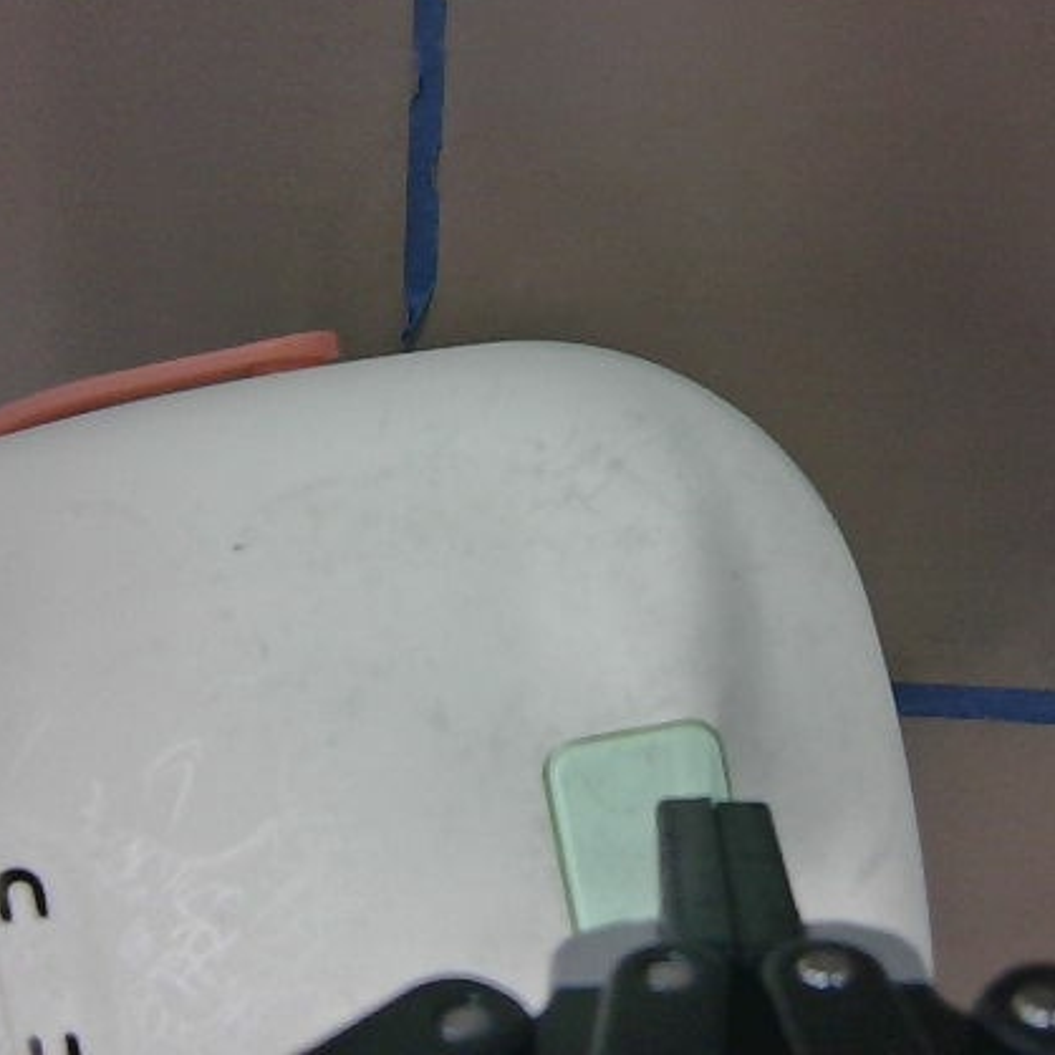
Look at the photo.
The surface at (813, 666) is 7.1 in above the tabletop.
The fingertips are 7.6 in off the tabletop.
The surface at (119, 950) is 7.5 in above the tabletop.
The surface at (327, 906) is 7.4 in above the tabletop.
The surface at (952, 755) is 0.0 in above the tabletop.
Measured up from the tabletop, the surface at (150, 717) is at 7.4 in.
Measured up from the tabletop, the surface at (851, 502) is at 0.0 in.
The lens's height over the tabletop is 13.7 in.
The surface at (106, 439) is 7.0 in above the tabletop.
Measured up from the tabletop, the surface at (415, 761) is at 7.4 in.
